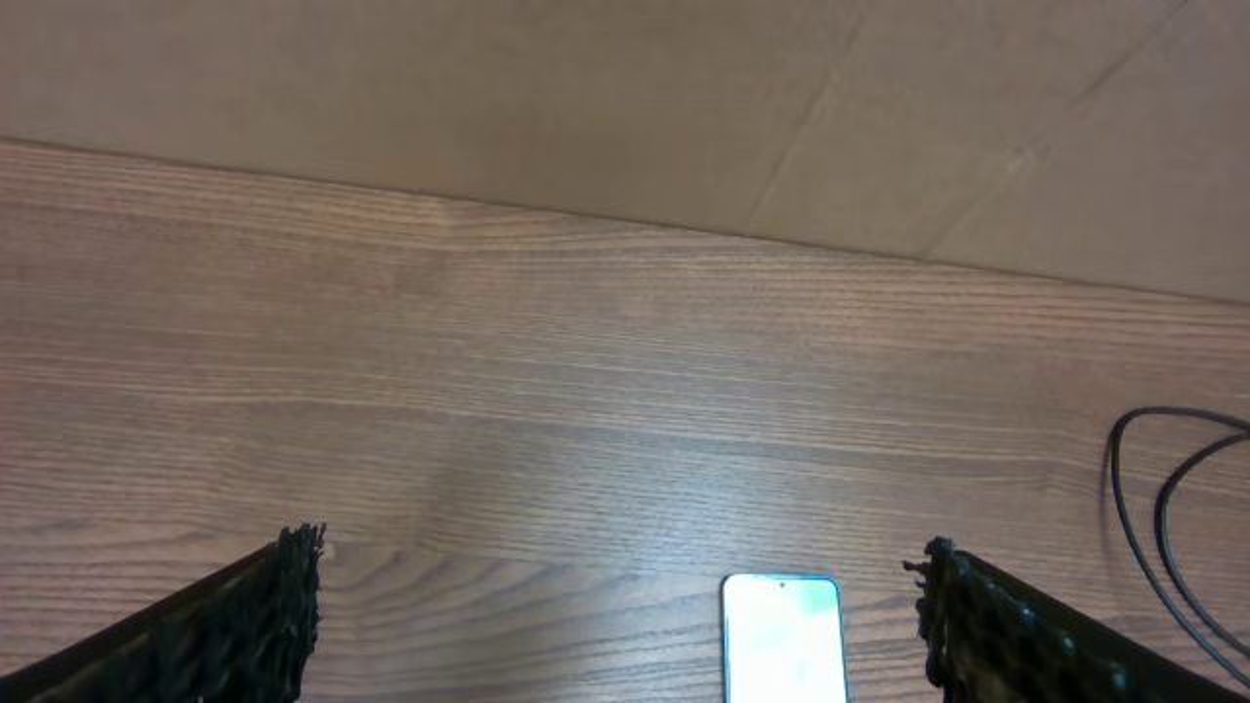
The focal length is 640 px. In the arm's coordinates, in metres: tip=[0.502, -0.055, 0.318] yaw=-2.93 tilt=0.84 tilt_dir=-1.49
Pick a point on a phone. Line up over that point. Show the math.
Phone: pixel (784, 608)
Where the gripper would land: (551, 596)
Error right in the image ≈ 0.145 m
Error up in the image ≈ -0.006 m
Image right, in the arm's axes = (cos(yaw), sin(yaw)) = (cos(-2.93), sin(-2.93)) = (-0.978, -0.210)
Image up, in the arm's axes = (-sin(yaw), cos(yaw)) = (0.210, -0.978)
Move = error right × image right + error up × image up = 0.145 × (-0.978, -0.210) + (-0.006) × (0.210, -0.978) = (-0.143, -0.025) m
New position = tip + move = (0.502, -0.055) + (-0.143, -0.025) = (0.359, -0.080) m
Distance to move = √((-0.143)² + (-0.025)²) = 0.145 m
Lined up before moving (within 0.02 m)? 0.145 ≥ 0.02, so no
